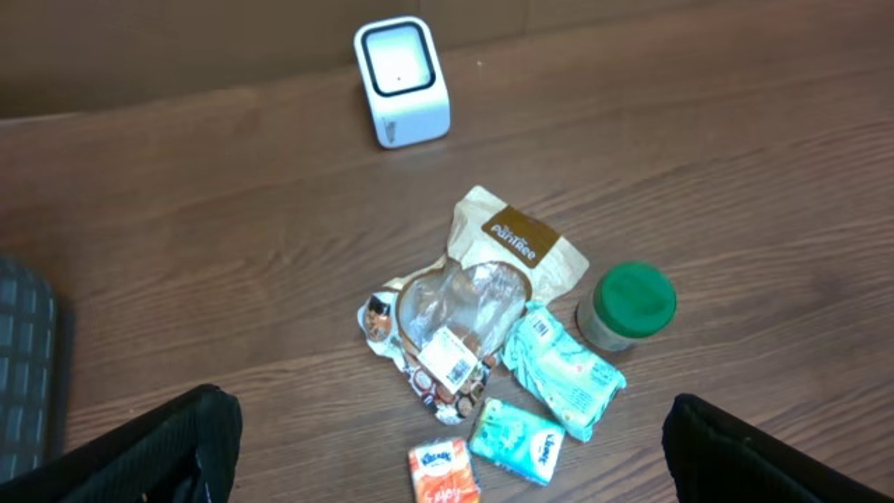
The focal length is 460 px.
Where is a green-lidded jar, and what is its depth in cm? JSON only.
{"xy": [629, 308], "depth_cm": 39.1}
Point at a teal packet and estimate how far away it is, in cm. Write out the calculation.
Position in the image: (560, 370)
Edge pixels: (511, 330), (604, 411)
Apparent span = sqrt((604 - 511)**2 + (411 - 330)**2) = 123 px
True span ~ 10.9 cm
Depth = focal length * true span / apparent span = 460 * 10.9 / 123 = 40.8 cm
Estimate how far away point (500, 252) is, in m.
0.460
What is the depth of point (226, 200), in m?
0.528
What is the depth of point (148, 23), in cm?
52.5
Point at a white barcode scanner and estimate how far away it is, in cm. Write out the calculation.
Position in the image: (405, 85)
Edge pixels: (365, 90), (441, 71)
Apparent span = sqrt((441 - 365)**2 + (90 - 71)**2) = 78 px
True span ~ 8.9 cm
Depth = focal length * true span / apparent span = 460 * 8.9 / 78 = 52.5 cm
